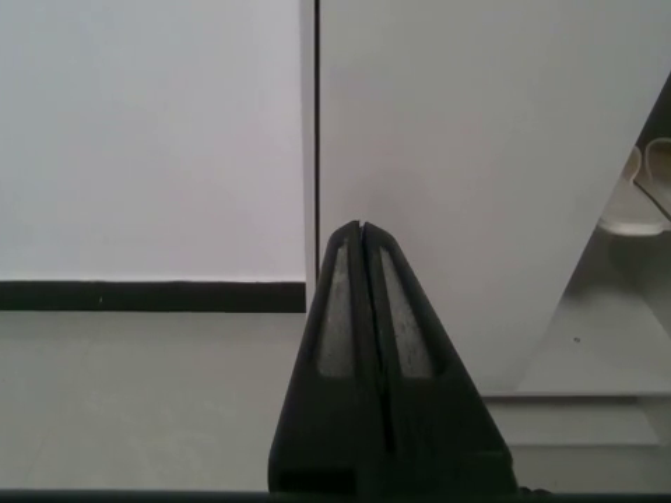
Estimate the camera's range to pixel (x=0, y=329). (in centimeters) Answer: About 67 centimeters
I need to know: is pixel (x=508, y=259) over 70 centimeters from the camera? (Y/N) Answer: N
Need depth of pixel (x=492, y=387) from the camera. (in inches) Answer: About 19 inches
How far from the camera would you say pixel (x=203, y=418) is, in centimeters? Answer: About 57 centimeters
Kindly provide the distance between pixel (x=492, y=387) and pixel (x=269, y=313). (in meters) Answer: About 0.35 meters
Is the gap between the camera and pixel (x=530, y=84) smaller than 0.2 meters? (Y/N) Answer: N
